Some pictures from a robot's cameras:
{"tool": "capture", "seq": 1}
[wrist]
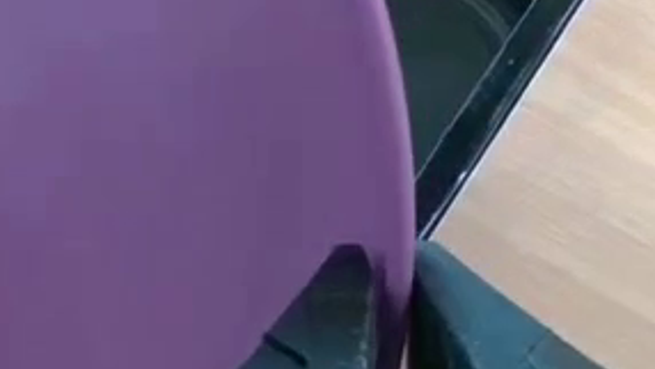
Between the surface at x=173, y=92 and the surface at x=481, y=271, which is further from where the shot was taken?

the surface at x=481, y=271

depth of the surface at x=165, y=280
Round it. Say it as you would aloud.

fifteen centimetres

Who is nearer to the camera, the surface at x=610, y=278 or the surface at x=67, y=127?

the surface at x=67, y=127

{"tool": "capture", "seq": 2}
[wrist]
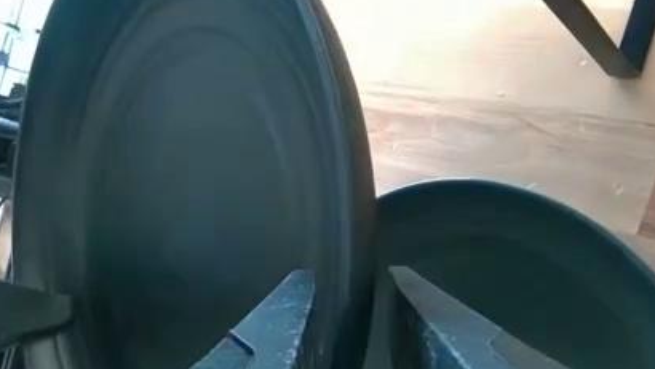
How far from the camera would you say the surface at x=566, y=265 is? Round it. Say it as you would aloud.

twenty-one centimetres

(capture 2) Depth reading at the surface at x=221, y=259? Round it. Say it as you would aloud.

seventeen centimetres

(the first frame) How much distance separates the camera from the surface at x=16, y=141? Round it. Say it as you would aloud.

sixteen centimetres

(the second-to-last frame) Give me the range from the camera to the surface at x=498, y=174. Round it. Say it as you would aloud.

twenty-six centimetres

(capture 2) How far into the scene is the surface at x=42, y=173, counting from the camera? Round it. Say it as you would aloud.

twenty-three centimetres

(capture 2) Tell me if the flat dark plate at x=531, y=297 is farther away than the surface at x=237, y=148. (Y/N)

Y

